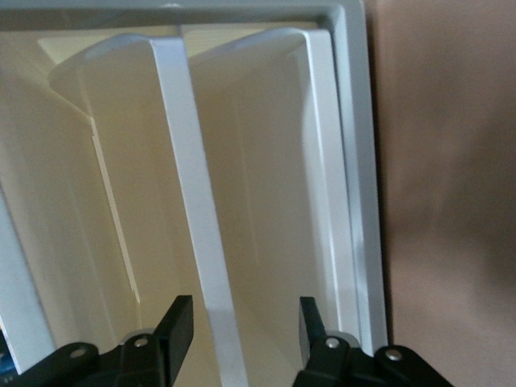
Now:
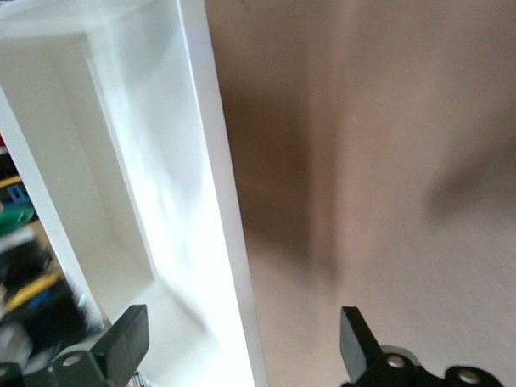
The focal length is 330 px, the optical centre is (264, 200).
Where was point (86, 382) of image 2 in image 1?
on the gripper
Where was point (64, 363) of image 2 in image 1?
on the gripper
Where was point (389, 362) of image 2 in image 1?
on the gripper
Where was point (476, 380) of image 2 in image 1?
on the gripper
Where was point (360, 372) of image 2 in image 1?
on the gripper
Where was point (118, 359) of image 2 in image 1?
on the gripper
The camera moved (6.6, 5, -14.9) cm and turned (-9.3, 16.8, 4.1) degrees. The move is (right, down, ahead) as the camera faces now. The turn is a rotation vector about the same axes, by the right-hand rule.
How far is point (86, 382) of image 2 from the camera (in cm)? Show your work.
Same point in image 1: it moves with the camera, so can't triangulate
Estimated depth ≈ 9.0 cm
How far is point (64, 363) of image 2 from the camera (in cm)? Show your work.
Same point in image 1: it moves with the camera, so can't triangulate
Estimated depth ≈ 10.2 cm
